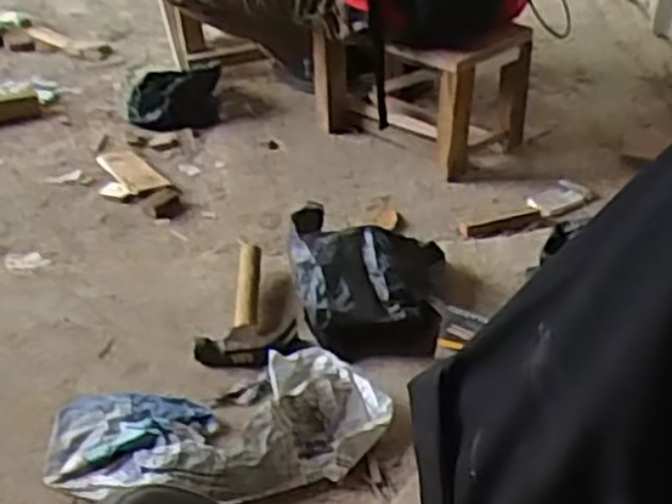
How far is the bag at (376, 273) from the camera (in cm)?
113.3
